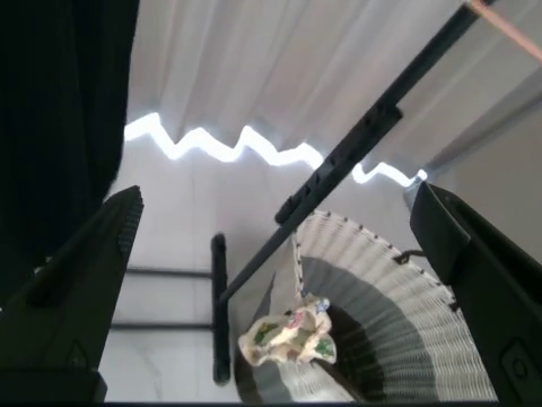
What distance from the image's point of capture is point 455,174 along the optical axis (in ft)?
4.684

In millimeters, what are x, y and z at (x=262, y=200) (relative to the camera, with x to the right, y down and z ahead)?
(-30, -10, 1258)

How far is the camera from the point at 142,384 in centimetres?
81.8

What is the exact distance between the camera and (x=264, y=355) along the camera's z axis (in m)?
0.578

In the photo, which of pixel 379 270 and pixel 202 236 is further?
pixel 202 236

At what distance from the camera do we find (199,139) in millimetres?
1275

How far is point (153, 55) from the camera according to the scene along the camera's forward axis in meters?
1.134

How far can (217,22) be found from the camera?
1047 mm

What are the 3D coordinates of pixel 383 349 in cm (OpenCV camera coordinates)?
(27.2, 35.4, 89.7)

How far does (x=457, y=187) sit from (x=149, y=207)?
1.125m

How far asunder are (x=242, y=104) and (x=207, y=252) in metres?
0.553

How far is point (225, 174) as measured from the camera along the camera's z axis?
1.246m

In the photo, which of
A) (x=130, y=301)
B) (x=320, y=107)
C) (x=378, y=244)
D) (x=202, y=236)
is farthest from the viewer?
(x=320, y=107)

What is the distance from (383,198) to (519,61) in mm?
641

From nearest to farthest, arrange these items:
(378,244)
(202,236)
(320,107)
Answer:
(378,244) → (202,236) → (320,107)

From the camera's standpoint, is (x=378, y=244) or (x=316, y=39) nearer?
(x=378, y=244)

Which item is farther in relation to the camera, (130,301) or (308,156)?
(308,156)

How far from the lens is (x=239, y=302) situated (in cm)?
99.5

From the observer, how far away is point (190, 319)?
0.944 metres

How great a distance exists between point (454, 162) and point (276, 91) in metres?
0.740

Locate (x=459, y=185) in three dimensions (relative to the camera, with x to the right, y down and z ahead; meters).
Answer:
(0.711, -0.066, 1.419)

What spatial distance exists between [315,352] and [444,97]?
3.840 feet

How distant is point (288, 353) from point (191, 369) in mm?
448
